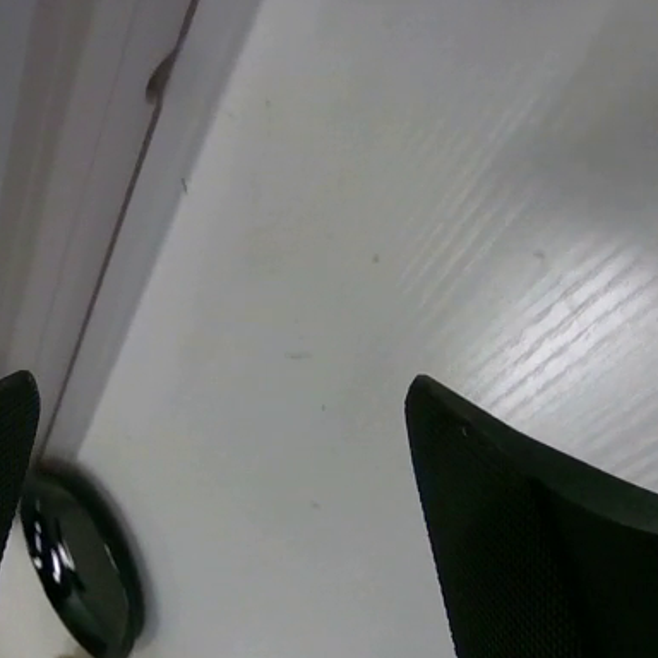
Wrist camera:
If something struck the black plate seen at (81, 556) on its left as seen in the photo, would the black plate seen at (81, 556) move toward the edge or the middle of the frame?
the middle

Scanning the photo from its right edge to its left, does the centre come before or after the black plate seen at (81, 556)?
before

